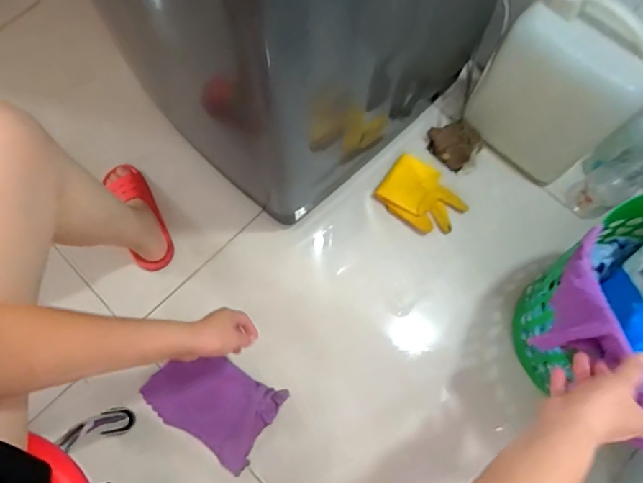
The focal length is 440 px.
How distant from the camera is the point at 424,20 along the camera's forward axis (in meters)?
0.638

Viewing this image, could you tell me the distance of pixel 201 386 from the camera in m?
0.798

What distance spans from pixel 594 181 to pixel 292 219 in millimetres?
641

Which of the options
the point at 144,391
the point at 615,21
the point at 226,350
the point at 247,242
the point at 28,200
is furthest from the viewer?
the point at 247,242

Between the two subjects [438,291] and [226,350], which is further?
[438,291]

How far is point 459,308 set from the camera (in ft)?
2.954

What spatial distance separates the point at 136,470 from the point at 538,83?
38.37 inches

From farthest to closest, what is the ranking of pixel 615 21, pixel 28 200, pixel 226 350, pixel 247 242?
pixel 247 242, pixel 615 21, pixel 226 350, pixel 28 200

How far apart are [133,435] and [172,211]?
0.445 metres

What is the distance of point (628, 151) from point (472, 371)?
513 millimetres

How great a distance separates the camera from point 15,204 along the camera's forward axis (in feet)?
1.464

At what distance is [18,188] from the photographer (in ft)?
1.455

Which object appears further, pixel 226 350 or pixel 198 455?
pixel 198 455

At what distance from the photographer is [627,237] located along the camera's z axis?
2.548ft

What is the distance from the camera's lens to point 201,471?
76.0cm

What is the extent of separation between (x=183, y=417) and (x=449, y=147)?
75.4 centimetres

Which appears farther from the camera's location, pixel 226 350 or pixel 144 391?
pixel 144 391

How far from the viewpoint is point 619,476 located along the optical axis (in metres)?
0.786

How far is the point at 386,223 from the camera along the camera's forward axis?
3.036 ft

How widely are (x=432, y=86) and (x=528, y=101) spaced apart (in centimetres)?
17.9

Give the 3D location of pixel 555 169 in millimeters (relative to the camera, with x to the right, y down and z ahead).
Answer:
(460, -140, 900)

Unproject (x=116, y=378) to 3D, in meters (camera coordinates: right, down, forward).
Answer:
(-0.390, 0.262, 0.817)

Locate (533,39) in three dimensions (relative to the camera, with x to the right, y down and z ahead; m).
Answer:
(0.341, -0.326, 0.744)
